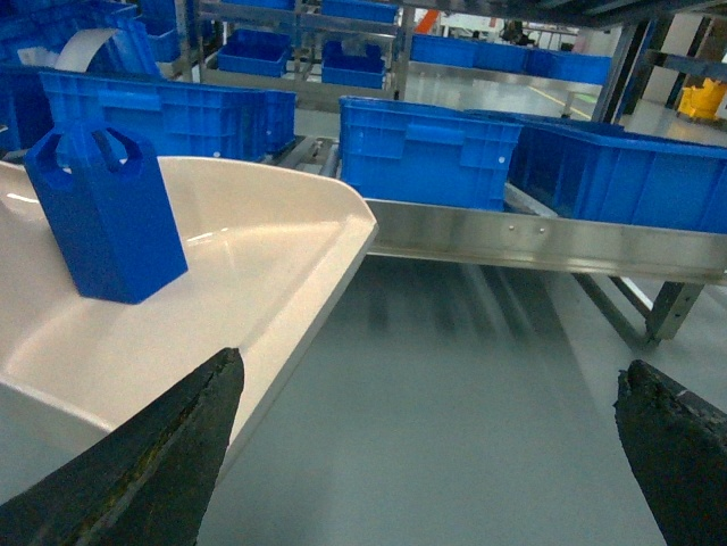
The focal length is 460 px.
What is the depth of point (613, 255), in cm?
81.0
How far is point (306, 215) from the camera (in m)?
0.329
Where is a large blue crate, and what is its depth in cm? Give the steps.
Location: (404, 152)
Edges: (339, 144), (509, 162)
Size in the image = √((509 - 339)² + (162 - 144)²) = 171 px
Actual size ≈ 29.7 cm
Distance = focal length · actual size / size in the image = 460 · 29.7 / 171 = 79.9 cm
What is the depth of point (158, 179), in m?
0.252
